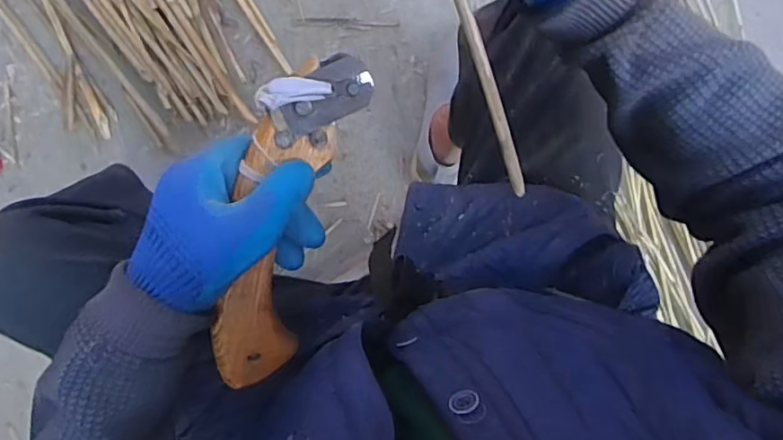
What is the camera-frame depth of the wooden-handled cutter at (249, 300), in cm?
35.3
